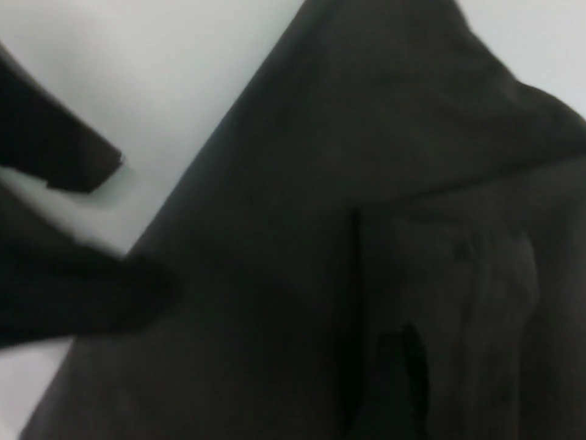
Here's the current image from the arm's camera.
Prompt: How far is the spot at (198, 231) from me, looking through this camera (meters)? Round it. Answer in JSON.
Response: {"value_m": 0.26}

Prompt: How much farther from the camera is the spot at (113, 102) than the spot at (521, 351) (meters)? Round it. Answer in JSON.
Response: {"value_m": 0.05}

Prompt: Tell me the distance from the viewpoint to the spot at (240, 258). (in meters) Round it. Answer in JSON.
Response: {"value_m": 0.26}

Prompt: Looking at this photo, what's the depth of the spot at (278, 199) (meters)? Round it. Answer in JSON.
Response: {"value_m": 0.26}

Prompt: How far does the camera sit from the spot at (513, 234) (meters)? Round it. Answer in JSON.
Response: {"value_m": 0.24}

